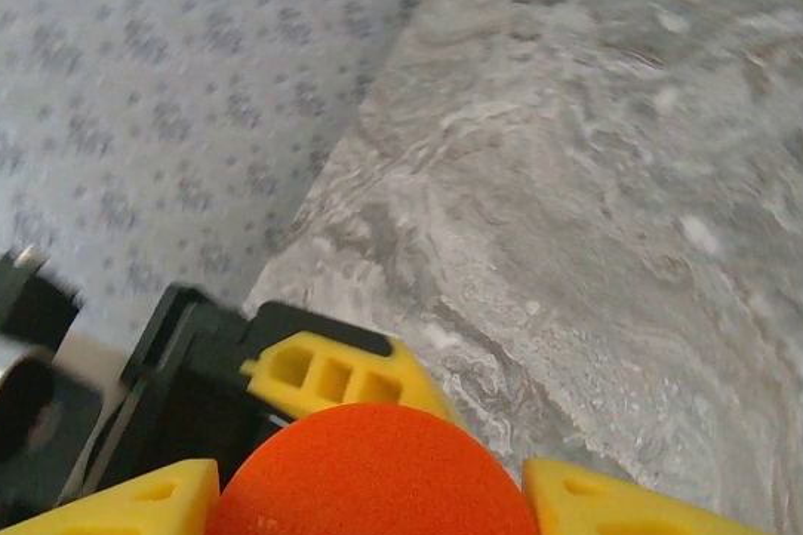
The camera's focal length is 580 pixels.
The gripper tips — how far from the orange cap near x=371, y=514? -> Roughly 0.012 meters.
